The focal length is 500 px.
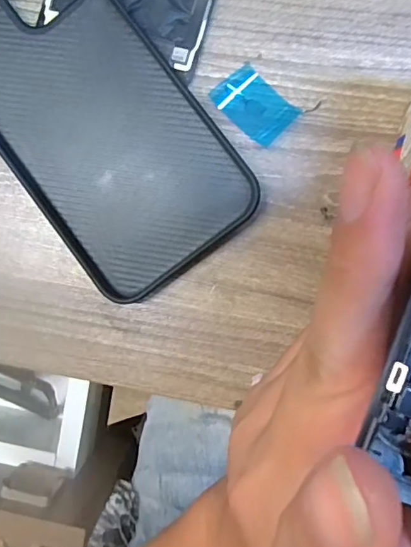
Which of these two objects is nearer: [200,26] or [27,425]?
[200,26]

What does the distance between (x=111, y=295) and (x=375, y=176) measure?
0.447 feet

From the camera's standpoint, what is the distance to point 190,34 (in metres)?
0.215

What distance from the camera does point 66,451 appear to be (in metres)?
0.410

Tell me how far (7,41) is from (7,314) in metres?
0.122

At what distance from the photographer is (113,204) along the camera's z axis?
21.9 centimetres

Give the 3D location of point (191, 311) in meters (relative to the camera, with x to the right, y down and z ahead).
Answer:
(-0.006, 0.017, 0.224)

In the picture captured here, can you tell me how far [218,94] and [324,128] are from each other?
48mm

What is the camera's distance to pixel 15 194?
0.733 ft

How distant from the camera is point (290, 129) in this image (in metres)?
0.217

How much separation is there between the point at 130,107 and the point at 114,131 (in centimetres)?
1.3

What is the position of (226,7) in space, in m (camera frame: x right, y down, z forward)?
(0.009, -0.117, 0.216)

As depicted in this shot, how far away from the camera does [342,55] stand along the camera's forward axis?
215 millimetres

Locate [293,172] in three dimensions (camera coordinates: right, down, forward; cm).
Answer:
(3.8, -4.4, 21.8)

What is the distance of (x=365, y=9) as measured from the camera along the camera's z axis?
0.214 metres

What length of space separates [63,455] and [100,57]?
12.47 inches

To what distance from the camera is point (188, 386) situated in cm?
22.4

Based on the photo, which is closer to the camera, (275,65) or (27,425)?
(275,65)

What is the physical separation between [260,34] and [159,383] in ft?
0.523

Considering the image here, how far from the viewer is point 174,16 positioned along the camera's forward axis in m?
0.215

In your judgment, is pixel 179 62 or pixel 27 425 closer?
pixel 179 62
